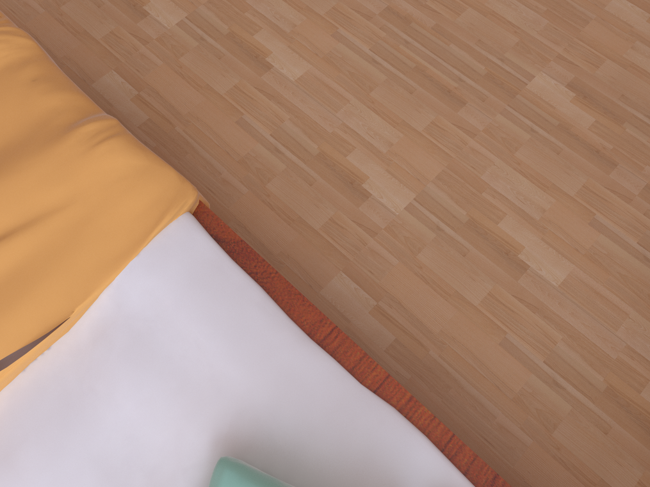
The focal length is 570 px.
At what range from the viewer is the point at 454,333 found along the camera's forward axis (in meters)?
1.20

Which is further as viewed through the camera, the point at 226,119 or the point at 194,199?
the point at 226,119

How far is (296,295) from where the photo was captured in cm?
94

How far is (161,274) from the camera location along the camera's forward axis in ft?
3.01

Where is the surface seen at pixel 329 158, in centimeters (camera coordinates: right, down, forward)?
(1, -21, 137)

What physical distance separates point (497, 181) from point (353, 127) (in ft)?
1.22

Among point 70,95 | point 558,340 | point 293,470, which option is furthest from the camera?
point 558,340

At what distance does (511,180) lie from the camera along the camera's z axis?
4.43 ft

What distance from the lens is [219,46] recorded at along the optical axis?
59.5 inches

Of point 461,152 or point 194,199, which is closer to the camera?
point 194,199

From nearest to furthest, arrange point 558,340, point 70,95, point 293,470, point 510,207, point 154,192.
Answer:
point 293,470 → point 154,192 → point 70,95 → point 558,340 → point 510,207

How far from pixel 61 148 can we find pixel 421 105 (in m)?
0.85

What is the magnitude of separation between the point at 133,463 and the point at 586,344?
914 millimetres

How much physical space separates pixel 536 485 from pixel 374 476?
0.46m

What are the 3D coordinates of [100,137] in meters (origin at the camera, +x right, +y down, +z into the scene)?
(-0.39, -0.18, 0.98)

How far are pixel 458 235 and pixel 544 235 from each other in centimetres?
20

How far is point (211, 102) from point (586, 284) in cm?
99

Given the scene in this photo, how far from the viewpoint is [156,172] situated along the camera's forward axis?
98 cm

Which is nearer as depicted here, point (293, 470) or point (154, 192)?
point (293, 470)

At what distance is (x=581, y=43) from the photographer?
4.97 feet

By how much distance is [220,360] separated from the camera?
2.82 ft

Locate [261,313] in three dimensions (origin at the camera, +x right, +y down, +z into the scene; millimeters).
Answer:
(-101, 113, 907)

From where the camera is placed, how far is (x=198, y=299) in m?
0.90
